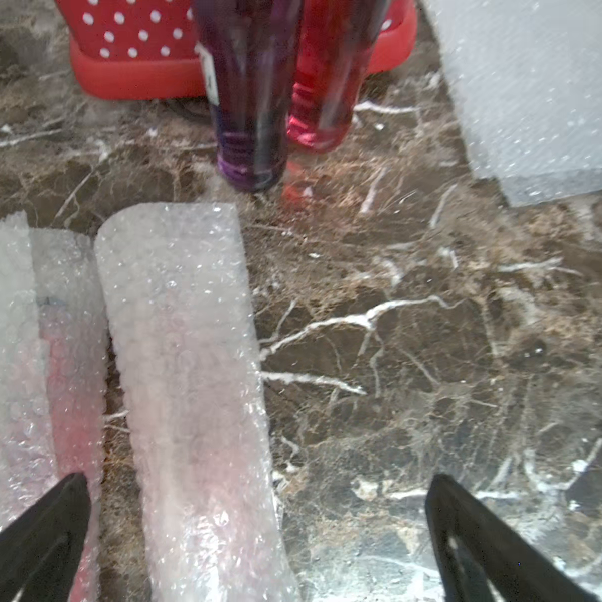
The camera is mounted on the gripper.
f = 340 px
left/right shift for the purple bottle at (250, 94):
Left by 0.4 centimeters.
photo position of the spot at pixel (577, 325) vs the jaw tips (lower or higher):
Higher.
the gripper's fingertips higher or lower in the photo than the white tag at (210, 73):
Lower.
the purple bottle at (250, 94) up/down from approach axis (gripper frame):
Up by 9.9 centimeters.
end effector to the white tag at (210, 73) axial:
14.3 centimeters.
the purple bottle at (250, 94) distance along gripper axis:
14.6 centimeters.
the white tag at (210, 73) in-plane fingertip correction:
Left by 2.4 centimeters, up by 10.8 centimeters.
